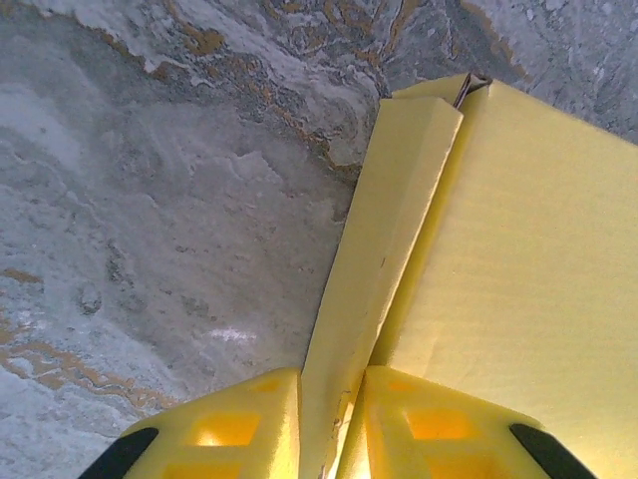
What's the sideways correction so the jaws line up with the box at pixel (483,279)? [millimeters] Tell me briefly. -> Roughly 37 mm to the right.
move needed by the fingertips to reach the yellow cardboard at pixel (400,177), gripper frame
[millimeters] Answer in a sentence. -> The yellow cardboard at pixel (400,177) is 15 mm to the right, 48 mm up and 12 mm forward.
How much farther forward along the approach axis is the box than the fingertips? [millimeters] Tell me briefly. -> 12 mm from the fingertips.
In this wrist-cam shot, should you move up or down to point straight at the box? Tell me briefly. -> Up, in its own frame.
